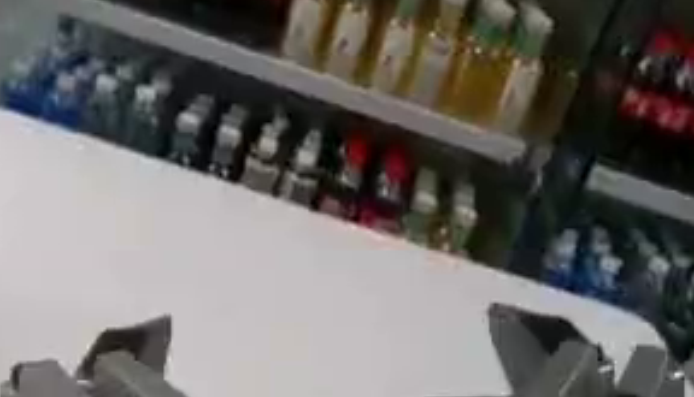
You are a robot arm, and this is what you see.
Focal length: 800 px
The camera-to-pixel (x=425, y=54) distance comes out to 130 cm.
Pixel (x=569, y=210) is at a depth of 128 cm.
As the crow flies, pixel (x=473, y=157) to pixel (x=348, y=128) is 25 cm.
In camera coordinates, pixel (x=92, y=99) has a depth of 135 cm.
